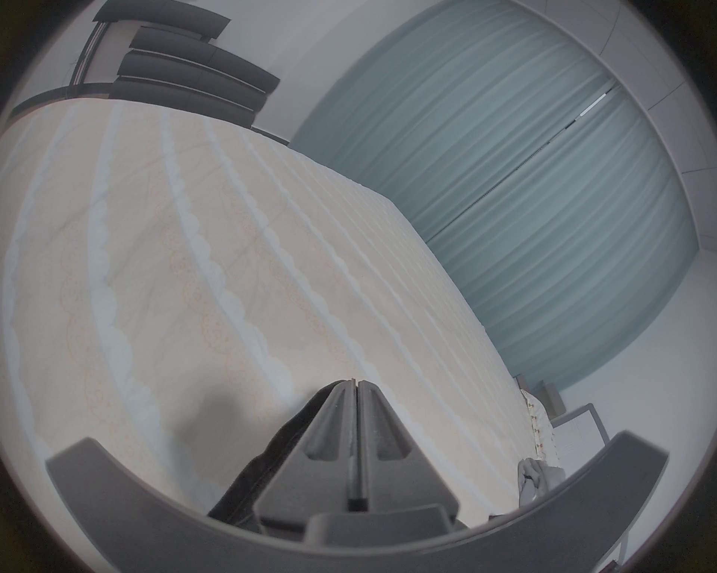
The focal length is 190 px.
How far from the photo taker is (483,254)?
114.3 cm

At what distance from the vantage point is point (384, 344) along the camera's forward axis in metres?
0.218

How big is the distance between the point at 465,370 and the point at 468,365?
5.1 centimetres

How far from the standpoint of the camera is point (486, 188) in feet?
3.391

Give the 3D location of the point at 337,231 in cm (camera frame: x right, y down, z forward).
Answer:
(-3.3, -9.0, 30.6)

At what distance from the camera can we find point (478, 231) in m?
1.124

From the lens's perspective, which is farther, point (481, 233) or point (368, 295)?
point (481, 233)

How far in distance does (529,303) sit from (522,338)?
0.269m

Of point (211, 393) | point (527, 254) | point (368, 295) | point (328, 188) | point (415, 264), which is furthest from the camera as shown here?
point (527, 254)

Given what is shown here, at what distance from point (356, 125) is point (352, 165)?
1.202 feet

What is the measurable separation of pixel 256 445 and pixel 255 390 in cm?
3.2

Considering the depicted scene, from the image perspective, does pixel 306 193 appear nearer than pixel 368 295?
No

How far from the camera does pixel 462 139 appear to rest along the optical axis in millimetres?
1009

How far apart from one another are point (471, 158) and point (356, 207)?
1.142 meters

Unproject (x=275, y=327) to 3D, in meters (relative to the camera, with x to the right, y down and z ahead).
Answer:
(-0.061, 0.030, 0.134)

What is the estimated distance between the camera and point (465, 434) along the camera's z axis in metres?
0.223

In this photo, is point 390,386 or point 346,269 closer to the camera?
point 390,386

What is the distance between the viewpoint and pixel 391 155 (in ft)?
4.125

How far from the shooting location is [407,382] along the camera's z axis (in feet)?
0.670

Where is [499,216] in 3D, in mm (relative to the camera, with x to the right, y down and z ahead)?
(914, -452, 1041)

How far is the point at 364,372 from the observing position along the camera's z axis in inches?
6.71

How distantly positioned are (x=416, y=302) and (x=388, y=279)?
87 millimetres

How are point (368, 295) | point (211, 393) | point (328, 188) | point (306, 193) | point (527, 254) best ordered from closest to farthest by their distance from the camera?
point (211, 393)
point (368, 295)
point (306, 193)
point (328, 188)
point (527, 254)
